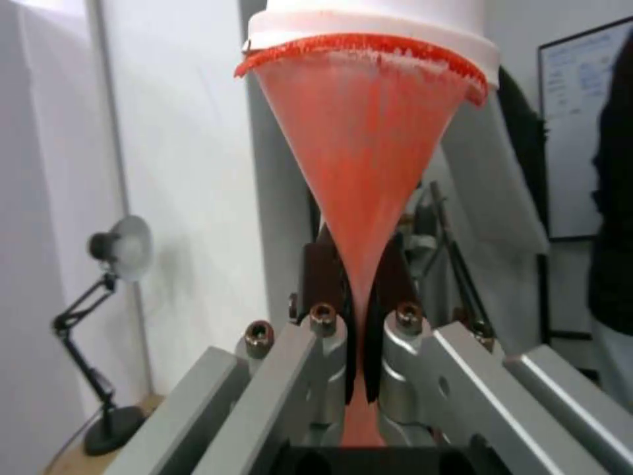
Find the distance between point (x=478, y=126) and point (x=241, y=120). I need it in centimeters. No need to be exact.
That's roughly 107 centimeters.
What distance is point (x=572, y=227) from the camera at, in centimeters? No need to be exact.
It's about 203 centimeters away.
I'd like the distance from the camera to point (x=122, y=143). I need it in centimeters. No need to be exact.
I'd say 96 centimeters.
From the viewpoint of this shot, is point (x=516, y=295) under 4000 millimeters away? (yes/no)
yes
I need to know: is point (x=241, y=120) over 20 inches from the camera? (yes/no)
yes
